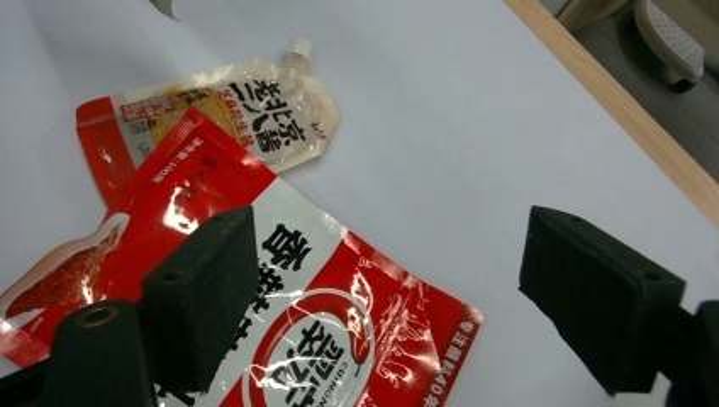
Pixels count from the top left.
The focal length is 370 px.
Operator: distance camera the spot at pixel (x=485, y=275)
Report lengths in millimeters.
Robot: Its depth is about 256 millimeters.
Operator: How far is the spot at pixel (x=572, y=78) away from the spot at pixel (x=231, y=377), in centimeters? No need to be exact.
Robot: Close to 40 centimeters.
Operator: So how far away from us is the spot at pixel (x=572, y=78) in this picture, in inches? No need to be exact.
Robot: Depth: 15 inches.
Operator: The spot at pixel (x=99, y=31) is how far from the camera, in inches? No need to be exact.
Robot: Maybe 10 inches.
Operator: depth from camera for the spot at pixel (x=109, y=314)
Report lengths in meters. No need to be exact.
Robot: Close to 0.06 meters.
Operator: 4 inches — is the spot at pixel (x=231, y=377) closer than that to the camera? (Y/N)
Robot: N
